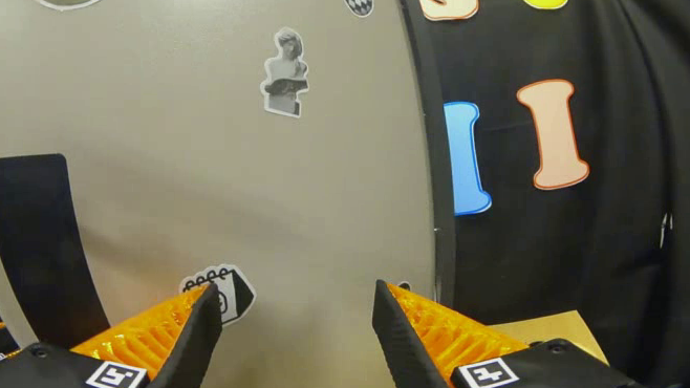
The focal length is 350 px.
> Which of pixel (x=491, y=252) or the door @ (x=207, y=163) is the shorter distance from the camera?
the door @ (x=207, y=163)
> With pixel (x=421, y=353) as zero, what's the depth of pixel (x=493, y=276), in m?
0.770 metres
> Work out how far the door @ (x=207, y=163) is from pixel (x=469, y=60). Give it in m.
0.849 metres
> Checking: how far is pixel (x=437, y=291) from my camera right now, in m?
0.344 metres
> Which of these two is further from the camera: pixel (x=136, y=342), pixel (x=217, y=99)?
pixel (x=217, y=99)
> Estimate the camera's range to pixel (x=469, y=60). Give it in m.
0.796 metres
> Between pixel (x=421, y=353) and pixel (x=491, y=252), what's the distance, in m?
0.857 metres
